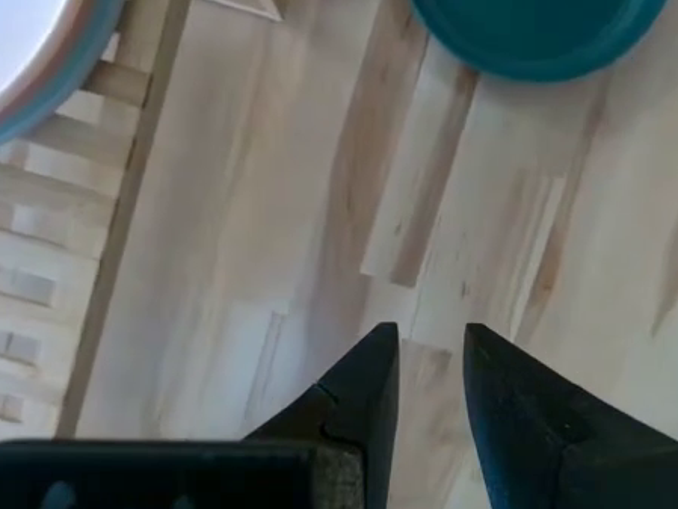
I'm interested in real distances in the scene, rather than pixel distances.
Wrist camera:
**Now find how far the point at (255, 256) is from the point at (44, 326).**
About 17.7 cm apart.

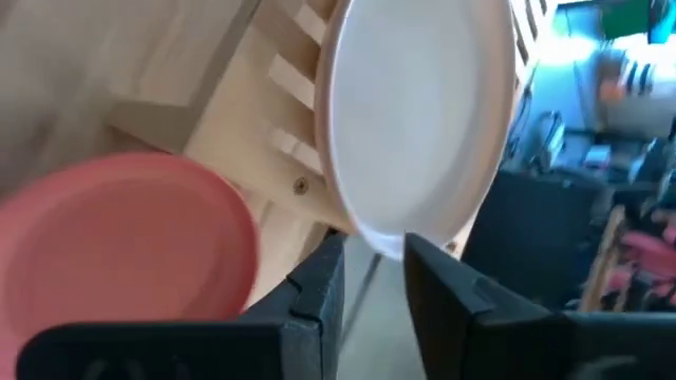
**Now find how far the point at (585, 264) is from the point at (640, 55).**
About 250.7 cm apart.

